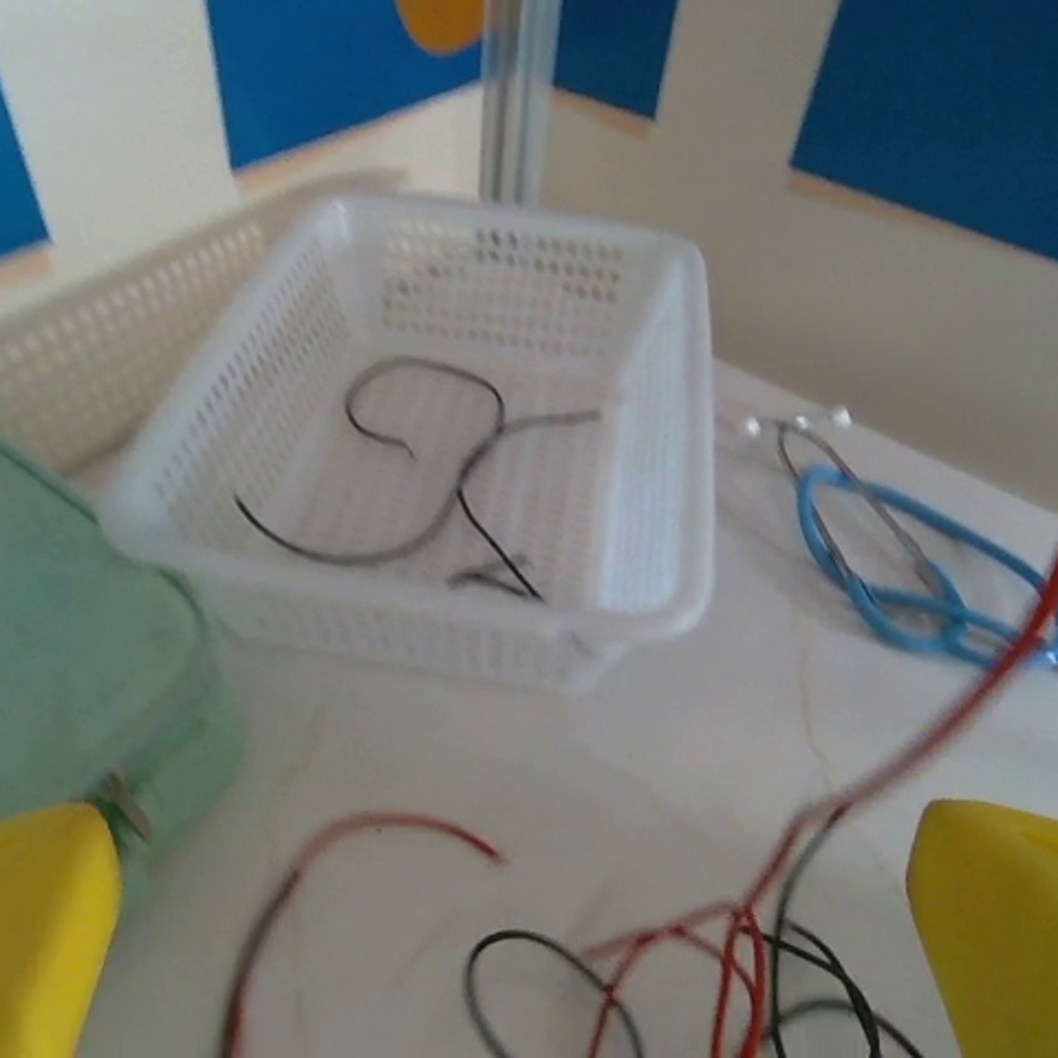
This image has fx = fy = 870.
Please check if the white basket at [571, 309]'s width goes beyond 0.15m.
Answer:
Yep.
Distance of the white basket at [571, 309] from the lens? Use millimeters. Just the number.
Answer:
607
